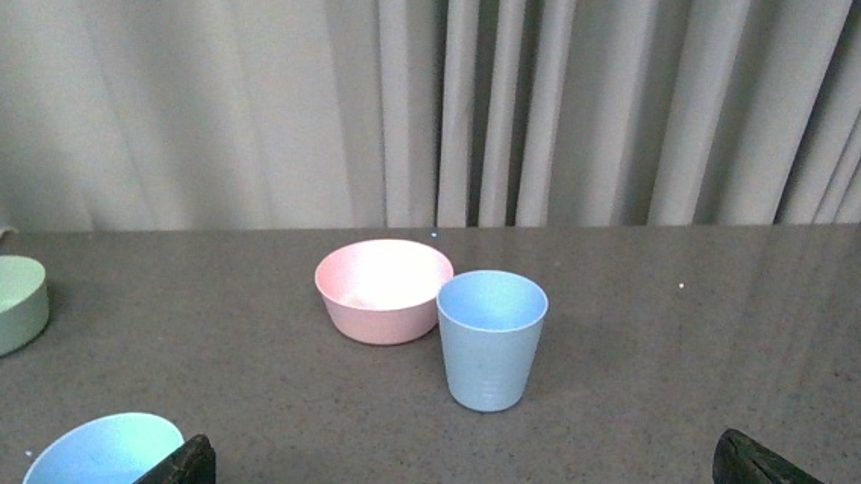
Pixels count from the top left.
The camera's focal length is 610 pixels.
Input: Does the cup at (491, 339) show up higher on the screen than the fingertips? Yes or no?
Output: yes
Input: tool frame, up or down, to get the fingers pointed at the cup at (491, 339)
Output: down
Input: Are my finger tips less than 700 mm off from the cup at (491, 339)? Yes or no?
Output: yes
